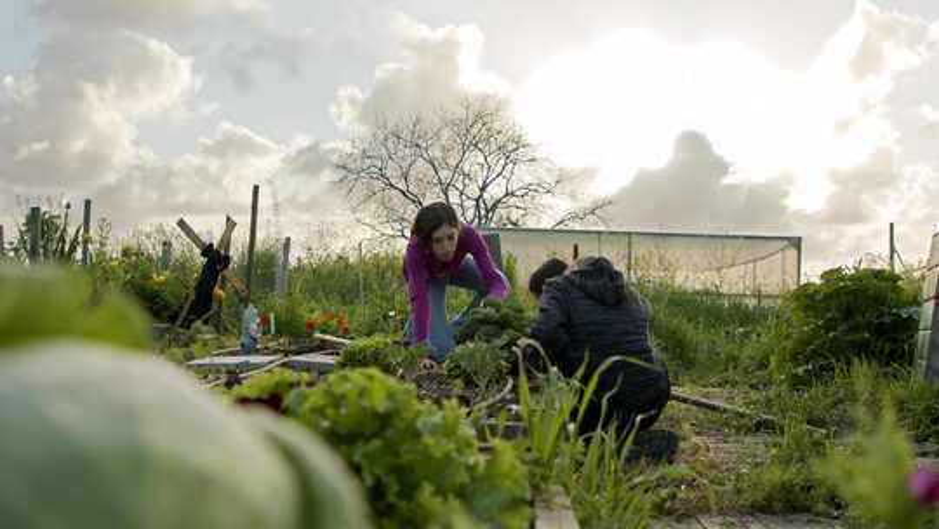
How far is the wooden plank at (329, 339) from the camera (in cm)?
922.3
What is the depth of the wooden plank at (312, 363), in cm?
703.1
